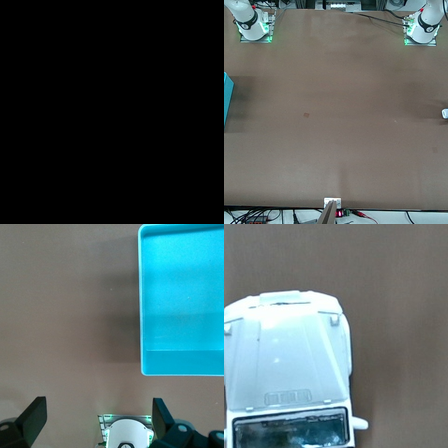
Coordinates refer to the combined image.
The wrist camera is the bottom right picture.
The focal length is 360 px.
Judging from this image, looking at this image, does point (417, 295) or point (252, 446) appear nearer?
point (252, 446)

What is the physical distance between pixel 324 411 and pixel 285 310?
4.1 cm

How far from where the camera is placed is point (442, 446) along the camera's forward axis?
0.596 feet

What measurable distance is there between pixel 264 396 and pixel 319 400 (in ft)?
0.07

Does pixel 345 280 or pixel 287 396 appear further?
pixel 345 280

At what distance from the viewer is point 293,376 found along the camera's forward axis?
13.5cm

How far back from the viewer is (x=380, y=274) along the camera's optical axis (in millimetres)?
162

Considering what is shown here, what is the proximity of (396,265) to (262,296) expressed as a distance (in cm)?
6.2

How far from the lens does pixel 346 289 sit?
0.527ft

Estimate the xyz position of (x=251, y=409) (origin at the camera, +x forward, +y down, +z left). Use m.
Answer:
(0.133, 0.028, 0.031)

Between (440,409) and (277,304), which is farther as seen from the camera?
(440,409)

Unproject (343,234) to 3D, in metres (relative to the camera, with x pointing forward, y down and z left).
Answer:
(0.156, -0.043, -0.003)

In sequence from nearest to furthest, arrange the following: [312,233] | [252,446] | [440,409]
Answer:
[252,446]
[312,233]
[440,409]

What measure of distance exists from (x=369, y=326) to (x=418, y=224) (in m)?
0.05

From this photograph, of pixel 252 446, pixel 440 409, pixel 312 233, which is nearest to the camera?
pixel 252 446

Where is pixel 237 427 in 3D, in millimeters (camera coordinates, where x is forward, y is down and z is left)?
(130, 34, 36)

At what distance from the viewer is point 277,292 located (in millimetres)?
156

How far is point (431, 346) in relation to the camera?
0.562 feet

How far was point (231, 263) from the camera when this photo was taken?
0.498 feet

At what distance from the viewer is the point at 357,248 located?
0.519 ft

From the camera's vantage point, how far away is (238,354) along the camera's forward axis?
133 mm

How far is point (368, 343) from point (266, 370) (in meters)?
0.05

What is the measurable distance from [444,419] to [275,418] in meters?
0.09
